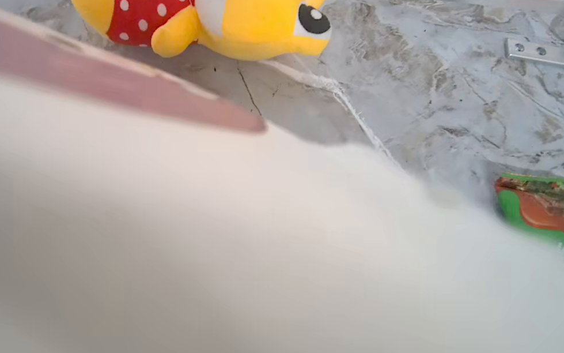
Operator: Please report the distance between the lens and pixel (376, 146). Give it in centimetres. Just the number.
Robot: 34.7
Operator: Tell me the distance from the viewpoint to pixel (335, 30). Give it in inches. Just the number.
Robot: 15.3
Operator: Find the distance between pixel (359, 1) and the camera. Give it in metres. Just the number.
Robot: 0.407
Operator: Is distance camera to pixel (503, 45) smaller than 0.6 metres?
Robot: yes
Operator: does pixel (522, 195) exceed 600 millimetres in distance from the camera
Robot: no
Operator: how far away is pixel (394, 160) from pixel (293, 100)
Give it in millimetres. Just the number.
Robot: 98
